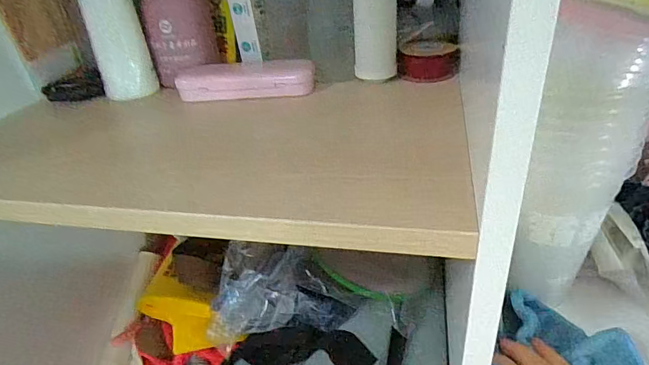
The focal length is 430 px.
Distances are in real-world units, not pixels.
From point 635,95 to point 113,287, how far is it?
2.238 feet

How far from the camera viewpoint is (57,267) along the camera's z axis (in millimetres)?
566

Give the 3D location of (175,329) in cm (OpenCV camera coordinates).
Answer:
(-19.3, 19.0, 56.0)

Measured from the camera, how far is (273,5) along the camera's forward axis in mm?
470

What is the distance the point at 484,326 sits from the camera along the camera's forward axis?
267 millimetres

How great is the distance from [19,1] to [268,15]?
264mm

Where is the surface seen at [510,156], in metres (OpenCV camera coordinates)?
(0.089, -0.013, 0.208)

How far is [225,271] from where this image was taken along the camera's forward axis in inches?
20.87

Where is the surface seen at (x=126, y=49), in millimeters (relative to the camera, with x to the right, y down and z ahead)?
(-209, -141, 456)

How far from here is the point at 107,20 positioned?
17.25 inches

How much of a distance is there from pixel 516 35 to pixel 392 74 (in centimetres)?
29.0

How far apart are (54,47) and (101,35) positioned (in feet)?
0.36

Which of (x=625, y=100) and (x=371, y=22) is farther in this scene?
(x=371, y=22)

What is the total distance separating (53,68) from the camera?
512 millimetres

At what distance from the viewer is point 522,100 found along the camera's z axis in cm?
19.3

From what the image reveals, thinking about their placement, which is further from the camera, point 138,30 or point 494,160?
point 138,30

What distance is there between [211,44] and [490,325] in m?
0.41

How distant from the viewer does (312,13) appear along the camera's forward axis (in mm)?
454

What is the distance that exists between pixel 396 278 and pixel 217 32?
0.36 meters

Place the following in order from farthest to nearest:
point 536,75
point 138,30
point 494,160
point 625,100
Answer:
point 138,30, point 625,100, point 494,160, point 536,75

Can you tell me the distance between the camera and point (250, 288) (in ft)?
1.73

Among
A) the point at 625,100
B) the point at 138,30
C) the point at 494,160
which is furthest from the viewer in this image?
the point at 138,30

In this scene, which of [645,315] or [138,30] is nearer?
[645,315]
